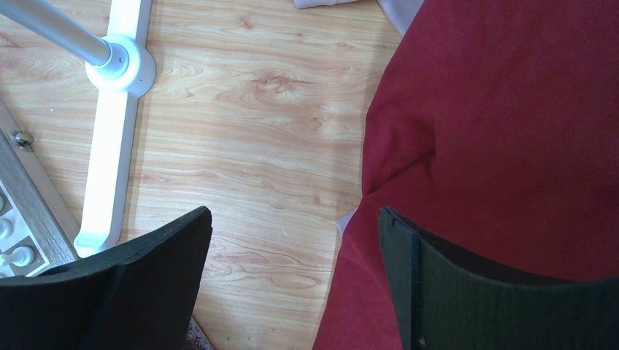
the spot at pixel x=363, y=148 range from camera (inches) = 11.9
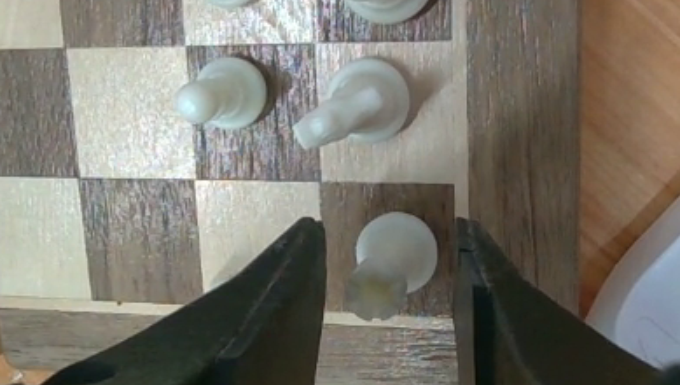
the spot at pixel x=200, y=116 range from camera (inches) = 6.3
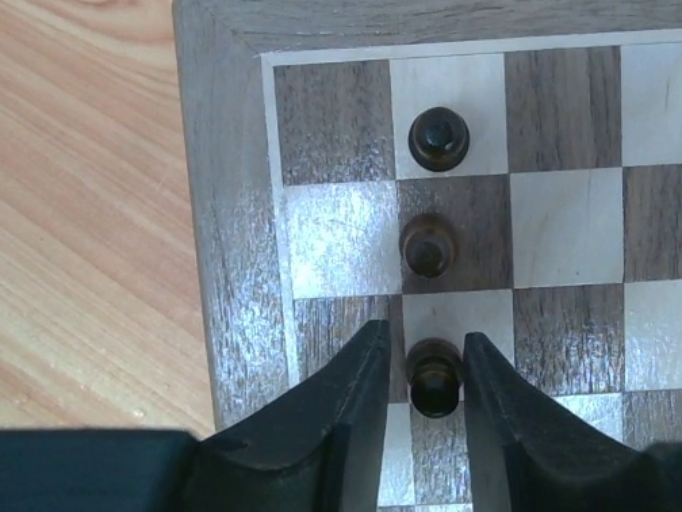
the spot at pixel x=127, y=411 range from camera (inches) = 7.9
